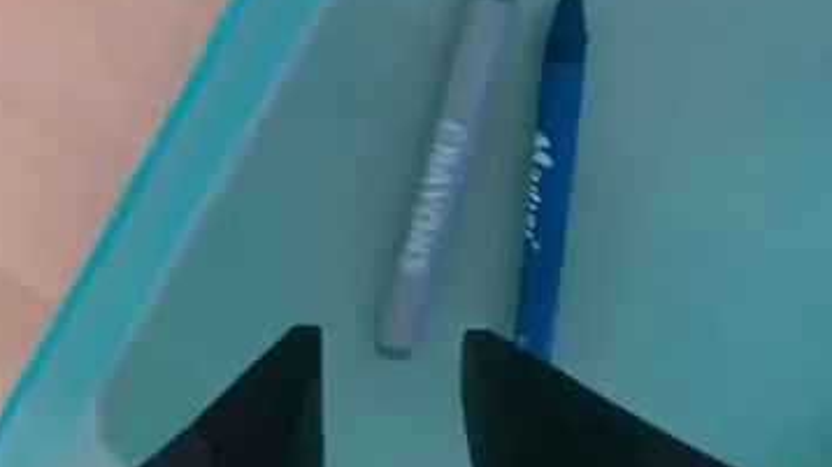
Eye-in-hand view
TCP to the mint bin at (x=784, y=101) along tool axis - 5.8cm
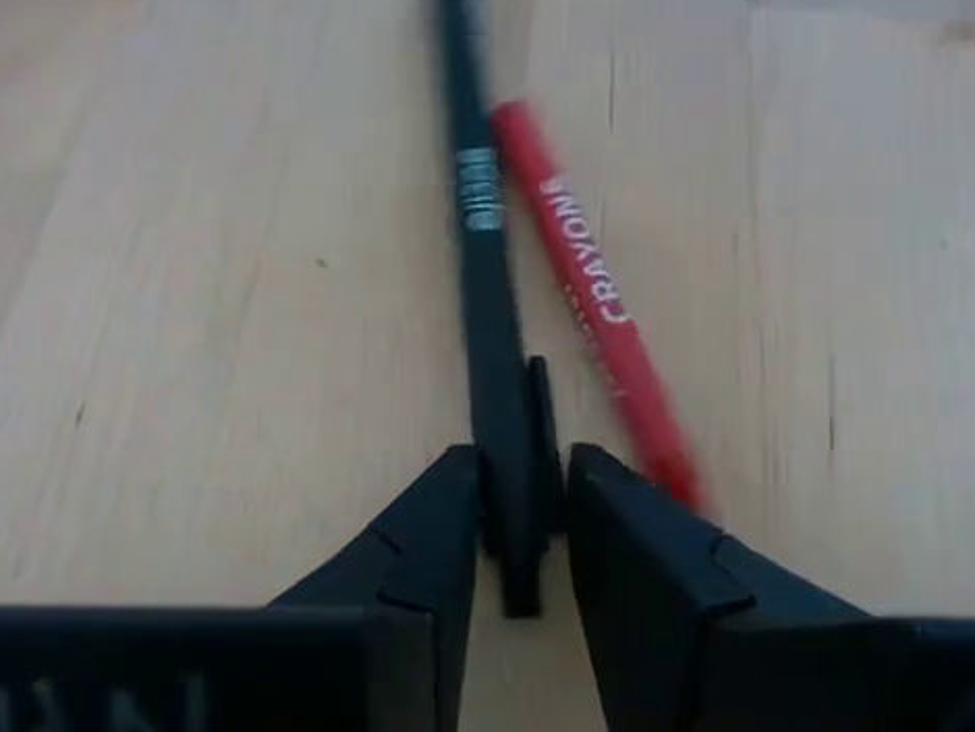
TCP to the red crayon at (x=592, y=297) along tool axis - 0.7cm
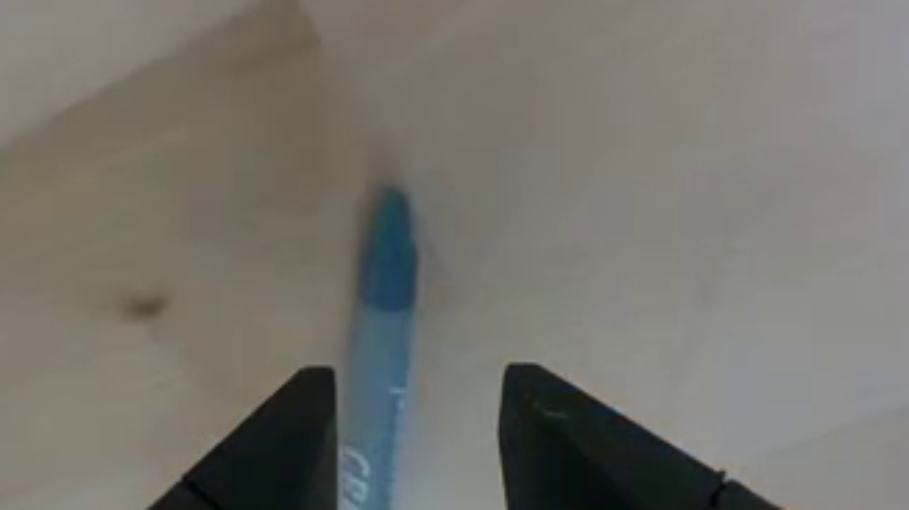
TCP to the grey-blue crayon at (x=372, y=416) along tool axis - 1.9cm
